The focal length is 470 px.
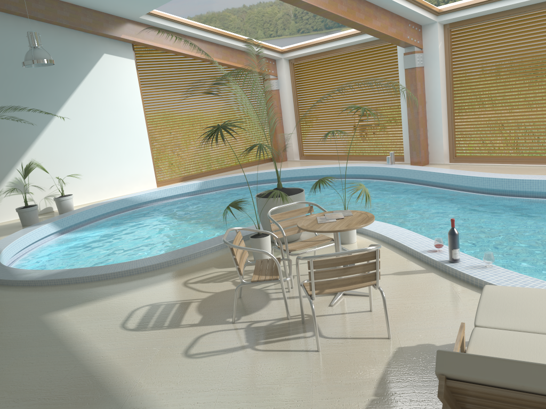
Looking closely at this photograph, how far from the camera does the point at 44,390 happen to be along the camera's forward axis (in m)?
3.42

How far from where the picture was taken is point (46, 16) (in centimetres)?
1010

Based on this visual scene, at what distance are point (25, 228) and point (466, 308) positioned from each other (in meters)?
8.05

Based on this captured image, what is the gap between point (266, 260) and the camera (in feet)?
14.8

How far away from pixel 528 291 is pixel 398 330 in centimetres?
99

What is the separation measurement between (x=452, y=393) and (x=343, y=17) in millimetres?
8169

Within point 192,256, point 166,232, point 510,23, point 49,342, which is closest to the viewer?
point 49,342

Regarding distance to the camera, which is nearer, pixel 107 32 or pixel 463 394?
pixel 463 394

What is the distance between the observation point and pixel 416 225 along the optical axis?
721 cm

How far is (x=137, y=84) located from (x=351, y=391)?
10.5 m

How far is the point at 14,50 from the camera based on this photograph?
10.1 meters

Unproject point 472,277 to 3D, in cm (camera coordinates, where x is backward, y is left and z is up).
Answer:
(-425, -180, -65)

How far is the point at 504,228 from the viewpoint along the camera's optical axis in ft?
21.5

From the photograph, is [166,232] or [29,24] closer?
[166,232]

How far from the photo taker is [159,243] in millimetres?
8013

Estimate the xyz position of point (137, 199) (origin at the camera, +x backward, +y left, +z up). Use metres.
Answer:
(-11.26, 3.23, 0.12)

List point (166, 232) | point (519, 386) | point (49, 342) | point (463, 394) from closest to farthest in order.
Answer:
point (519, 386)
point (463, 394)
point (49, 342)
point (166, 232)

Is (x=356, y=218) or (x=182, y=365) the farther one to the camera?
(x=356, y=218)

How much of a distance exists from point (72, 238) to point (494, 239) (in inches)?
291

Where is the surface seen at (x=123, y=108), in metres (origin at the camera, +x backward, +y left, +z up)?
(-11.66, 3.69, 2.36)

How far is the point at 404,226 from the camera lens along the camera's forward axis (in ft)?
23.6

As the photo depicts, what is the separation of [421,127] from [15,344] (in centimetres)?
903

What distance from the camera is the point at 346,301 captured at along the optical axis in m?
4.26
